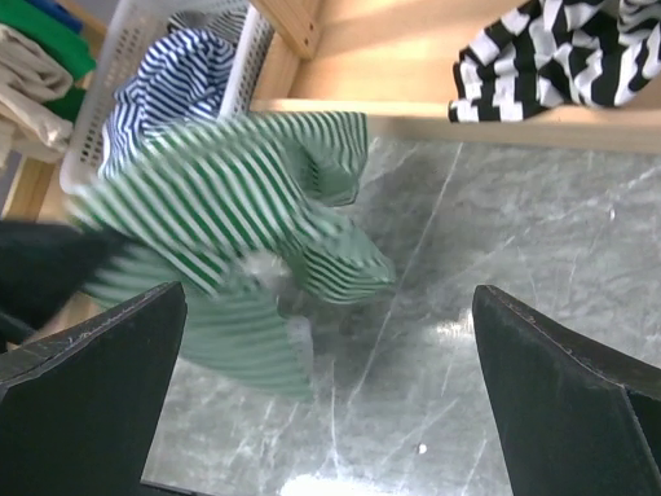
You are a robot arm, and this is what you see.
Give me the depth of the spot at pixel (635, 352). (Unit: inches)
15.5
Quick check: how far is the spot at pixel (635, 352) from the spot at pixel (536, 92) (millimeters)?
231
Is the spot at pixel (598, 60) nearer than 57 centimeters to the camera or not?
yes
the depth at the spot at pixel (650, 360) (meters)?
0.388
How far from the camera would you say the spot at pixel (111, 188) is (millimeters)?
310
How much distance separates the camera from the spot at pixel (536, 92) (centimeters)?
43.5
